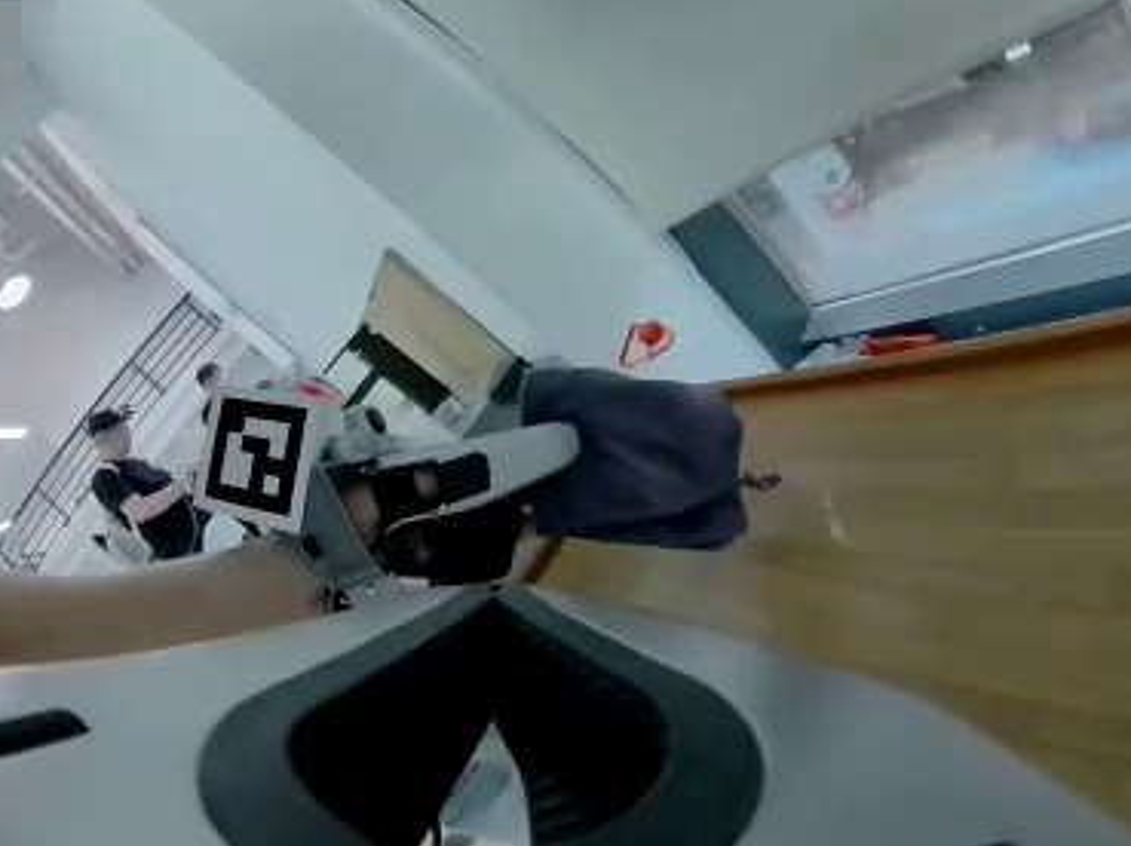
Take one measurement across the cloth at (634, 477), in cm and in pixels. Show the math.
Actual span ≈ 9.1 cm
Edges: (629, 545), (643, 380)
Span in the image = √((643 - 629)² + (545 - 380)²) = 166 px
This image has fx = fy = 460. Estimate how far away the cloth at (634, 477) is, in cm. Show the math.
Depth = focal length · actual span / span in the image = 460 · 9.1 / 166 = 25.2 cm
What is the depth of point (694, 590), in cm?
29.3
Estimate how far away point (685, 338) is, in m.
0.61
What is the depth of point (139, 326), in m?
5.68
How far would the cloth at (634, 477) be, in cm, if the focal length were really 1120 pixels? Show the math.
Depth = focal length · actual span / span in the image = 1120 · 9.1 / 166 = 61.4 cm
